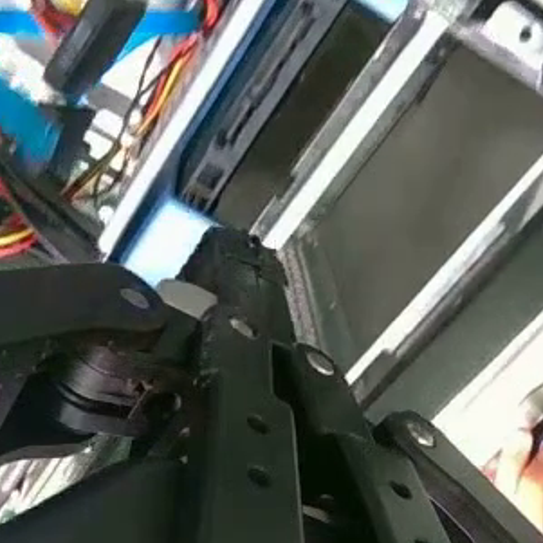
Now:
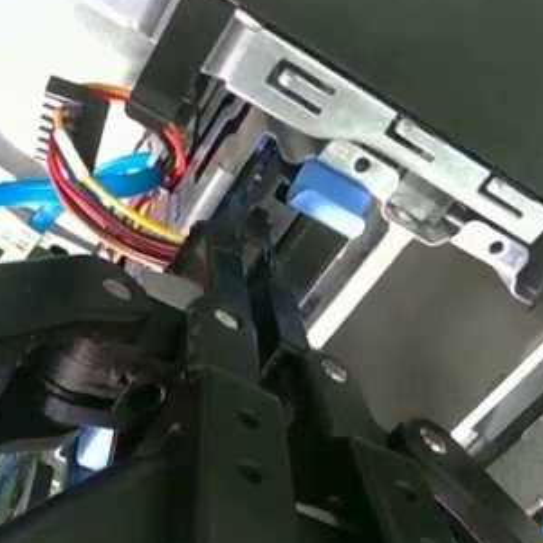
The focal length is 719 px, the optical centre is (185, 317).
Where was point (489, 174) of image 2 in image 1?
out of view
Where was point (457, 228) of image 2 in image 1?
[489, 11]
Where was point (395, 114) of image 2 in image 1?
out of view
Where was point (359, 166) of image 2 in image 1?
out of view
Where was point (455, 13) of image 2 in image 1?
out of view
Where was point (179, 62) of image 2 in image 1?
out of view
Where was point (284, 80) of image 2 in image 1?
out of view
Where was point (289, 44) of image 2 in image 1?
out of view
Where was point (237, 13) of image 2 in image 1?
out of view
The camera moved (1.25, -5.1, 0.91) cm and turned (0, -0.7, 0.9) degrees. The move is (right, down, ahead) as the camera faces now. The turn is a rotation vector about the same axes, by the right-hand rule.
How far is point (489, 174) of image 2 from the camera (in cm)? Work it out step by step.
Match in image 1: out of view, so can't triangulate
Depth ≈ 13.3 cm
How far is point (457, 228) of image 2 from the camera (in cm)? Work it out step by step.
Match in image 1: (489, 11)
Lens distortion: small
Corrected for the turn = (489, 11) rotated by (0, 0.7, -0.9) degrees = (495, 5)
Shift in y = 5 - 228 = -223 px
Pixels from centre = 5 - 317 = -312 px
Depth = (focal length × move down - pixels from centre × move ahead) / shift = (719 × (-5.1) - (-312) × 0.91) / (-223) = (-3666.9 - (-283.92)) / (-223) = -3382.98 / (-223) = 15.2 cm
